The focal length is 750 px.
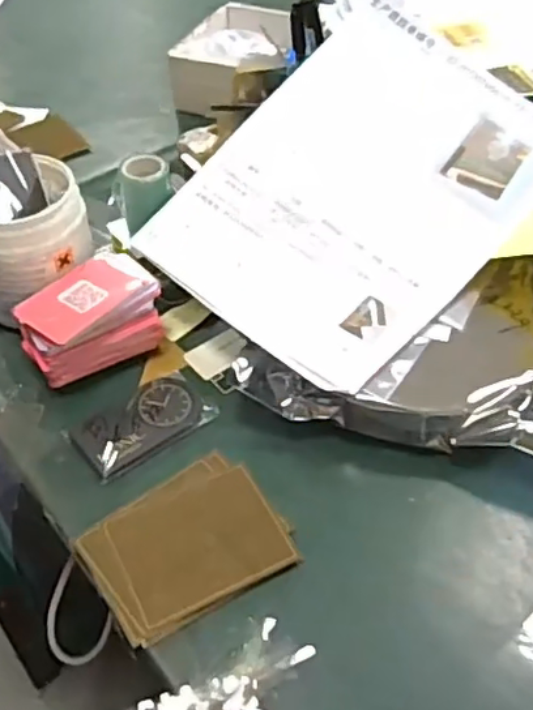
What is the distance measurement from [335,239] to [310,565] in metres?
0.24

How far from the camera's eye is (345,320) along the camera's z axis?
20.41 inches

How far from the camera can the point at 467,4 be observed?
0.80m

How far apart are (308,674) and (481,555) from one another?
130mm

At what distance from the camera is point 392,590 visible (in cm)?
44.1

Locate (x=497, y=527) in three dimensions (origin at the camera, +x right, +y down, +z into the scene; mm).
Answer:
(144, 108, 471)

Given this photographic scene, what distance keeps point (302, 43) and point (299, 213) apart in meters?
0.19

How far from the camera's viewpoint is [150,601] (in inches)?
16.73

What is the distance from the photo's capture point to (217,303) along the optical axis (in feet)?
1.73

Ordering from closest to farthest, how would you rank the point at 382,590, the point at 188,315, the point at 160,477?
the point at 382,590, the point at 160,477, the point at 188,315

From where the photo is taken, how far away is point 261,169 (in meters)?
0.57

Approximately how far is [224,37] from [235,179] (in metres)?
0.28

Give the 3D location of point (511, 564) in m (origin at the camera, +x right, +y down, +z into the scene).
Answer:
(0.146, 0.125, 0.452)

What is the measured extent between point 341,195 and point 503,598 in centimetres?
30.1

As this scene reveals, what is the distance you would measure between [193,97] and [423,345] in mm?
385

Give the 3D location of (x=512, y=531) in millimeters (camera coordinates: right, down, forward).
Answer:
(153, 110, 468)

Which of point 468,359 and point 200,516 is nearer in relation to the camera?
point 200,516

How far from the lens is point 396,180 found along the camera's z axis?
567 mm

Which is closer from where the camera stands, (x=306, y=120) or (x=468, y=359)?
(x=468, y=359)

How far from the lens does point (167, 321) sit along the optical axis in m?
0.59

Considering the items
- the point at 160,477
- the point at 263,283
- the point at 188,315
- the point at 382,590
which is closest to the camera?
the point at 382,590

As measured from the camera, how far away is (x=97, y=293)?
532 mm

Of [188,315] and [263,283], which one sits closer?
[263,283]
